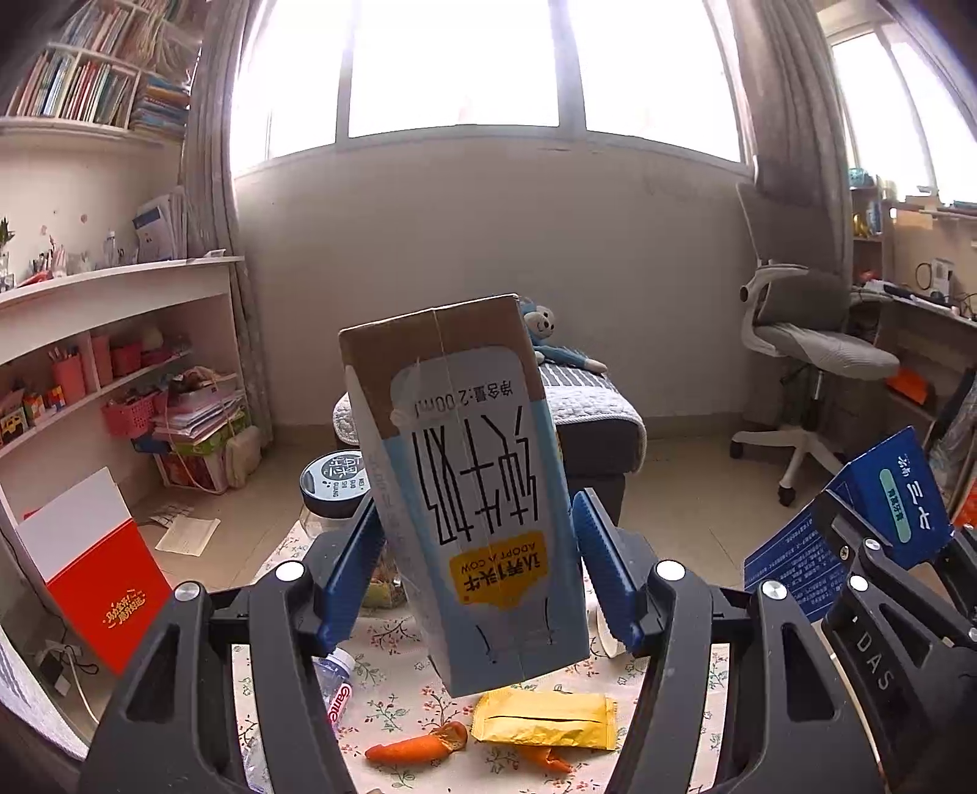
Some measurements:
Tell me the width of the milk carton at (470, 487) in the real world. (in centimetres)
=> About 5.1 centimetres
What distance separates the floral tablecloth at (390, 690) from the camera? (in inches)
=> About 10.8 inches
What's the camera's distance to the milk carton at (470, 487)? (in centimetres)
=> About 9.3 centimetres
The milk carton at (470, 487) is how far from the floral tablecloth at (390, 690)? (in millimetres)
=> About 322 millimetres
